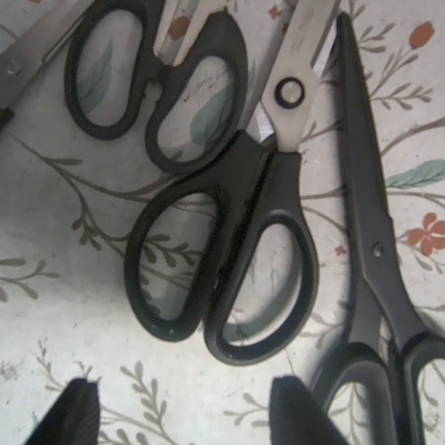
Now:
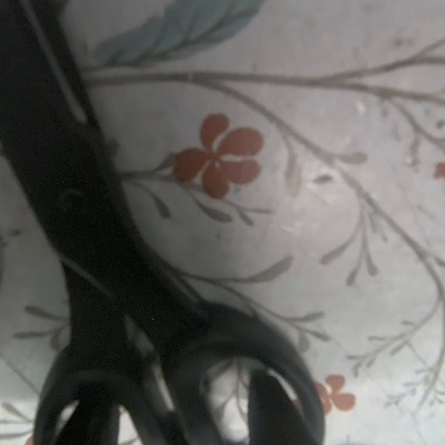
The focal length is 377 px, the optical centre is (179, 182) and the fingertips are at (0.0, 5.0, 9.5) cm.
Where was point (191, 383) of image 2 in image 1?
[414, 374]
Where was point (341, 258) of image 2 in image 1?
out of view
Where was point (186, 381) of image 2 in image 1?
[411, 372]
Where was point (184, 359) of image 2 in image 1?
[409, 350]
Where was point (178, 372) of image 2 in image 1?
[407, 364]
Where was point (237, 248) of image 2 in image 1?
[433, 287]
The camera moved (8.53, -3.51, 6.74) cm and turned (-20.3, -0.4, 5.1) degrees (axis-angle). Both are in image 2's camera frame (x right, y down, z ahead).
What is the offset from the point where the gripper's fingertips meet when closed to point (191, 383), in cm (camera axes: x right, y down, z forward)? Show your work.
In image 1: (414, 374)
Lens distortion: small
With the camera's turn undone = (414, 374) rotated by (20.3, 0.4, -5.1) degrees = (404, 208)
Shift in x = 404 − 191 = 213 px
Pixels from centre = 404 − 179 = 225 px
Depth = (focal length × move right − pixels from centre × move ahead) ÷ shift = (377 × 8.53 − 225 × 6.74) ÷ 213 = (3215.81 − 1516.5) ÷ 213 = 1699.31 ÷ 213 = 8.0 cm
Right of the camera ≈ 0.3 cm
Down from the camera ≈ 4.0 cm
From the fingertips = (right, down, depth) − fingertips = (0.3, 4.0, 8.0) − (0.0, 5.0, 9.5) = (0.3, -1.0, -1.5) cm
Is that point where the fingertips would close? maybe
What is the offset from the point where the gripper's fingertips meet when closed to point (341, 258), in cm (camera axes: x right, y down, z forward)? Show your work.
In image 1: out of view, so can't triangulate
Depth ≈ 7.8 cm
Right of the camera = (x − centre x) × depth ÷ focal length = (341 − 179) × 7.8 ÷ 377 = 3.4 cm
Down from the camera = (y − centre y) × depth ÷ focal length = (258 − 182) × 7.8 ÷ 377 = 1.6 cm
From the fingertips = (right, down, depth) − fingertips = (3.4, 1.6, 7.8) − (0.0, 5.0, 9.5) = (3.4, -3.4, -1.7) cm
Is that point where the fingertips would close? no
